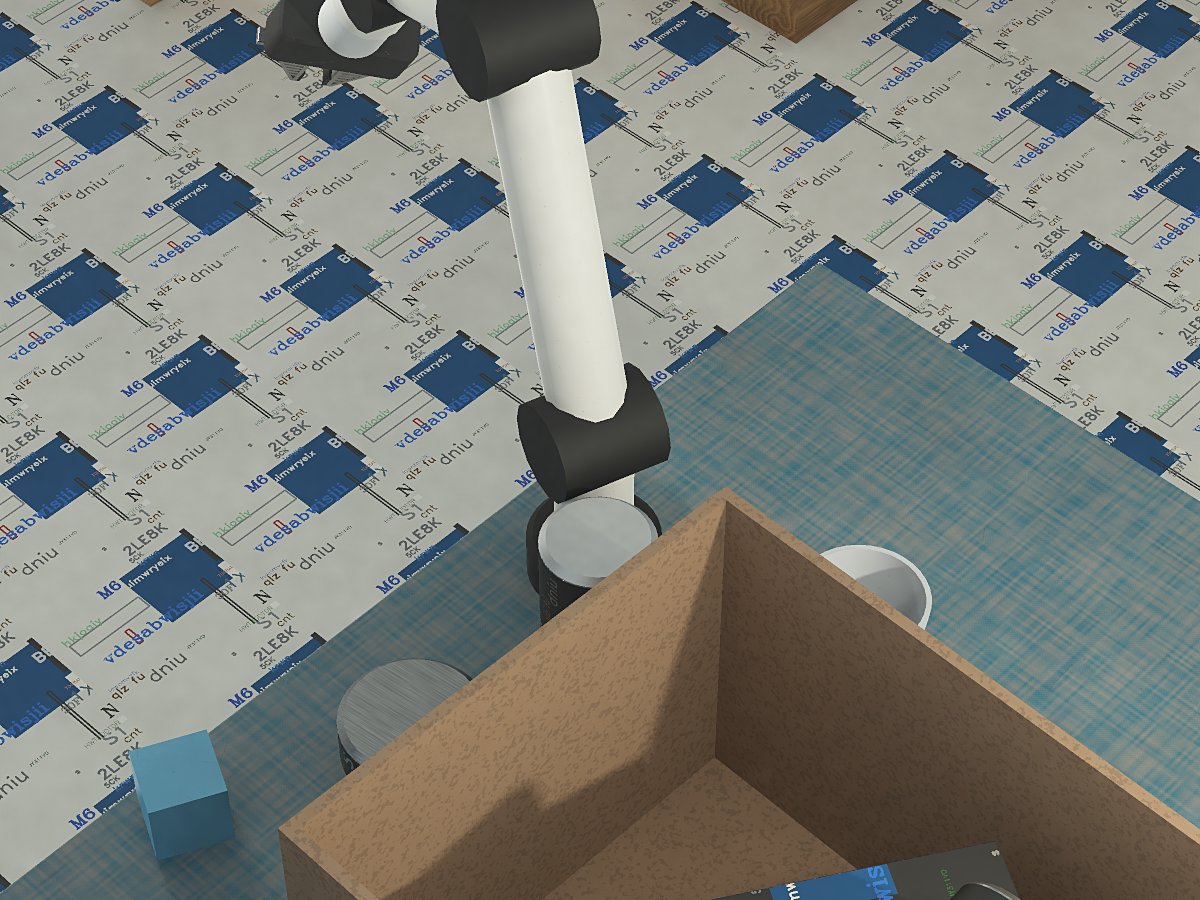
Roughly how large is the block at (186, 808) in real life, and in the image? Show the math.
Real size ≈ 6.2 cm
Opposite edges: (167, 741), (198, 848)
Apparent size = sqrt((198 - 167)^2 + (848 - 741)^2) = 111 px
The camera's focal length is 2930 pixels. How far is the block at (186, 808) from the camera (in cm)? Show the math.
Depth = focal length * real size / apparent size = 2930 * 6.2 / 111 = 163.7 cm
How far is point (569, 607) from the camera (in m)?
1.440
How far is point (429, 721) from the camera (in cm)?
139.3
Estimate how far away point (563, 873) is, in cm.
158.5
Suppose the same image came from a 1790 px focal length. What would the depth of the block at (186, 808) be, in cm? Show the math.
Depth = focal length * real size / apparent size = 1790 * 6.2 / 111 = 100.0 cm
